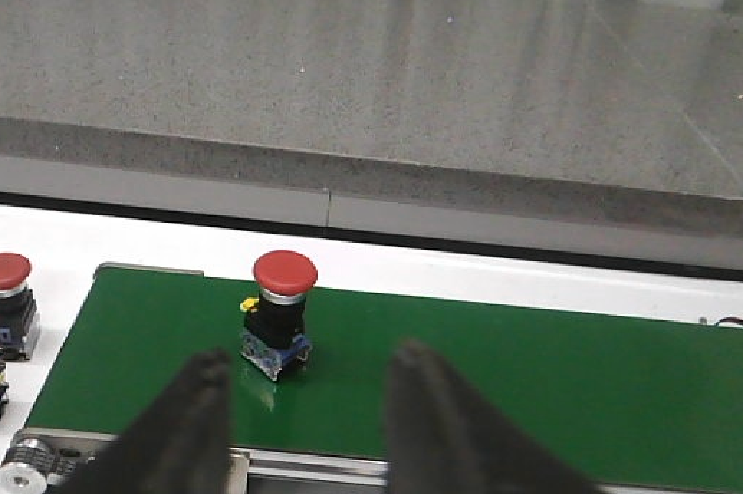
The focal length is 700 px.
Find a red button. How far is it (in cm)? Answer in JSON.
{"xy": [285, 272], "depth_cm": 40.2}
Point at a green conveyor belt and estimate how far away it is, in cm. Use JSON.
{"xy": [643, 401], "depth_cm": 44.7}
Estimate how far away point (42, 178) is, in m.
0.680
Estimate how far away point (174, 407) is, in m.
0.091
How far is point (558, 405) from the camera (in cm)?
43.9
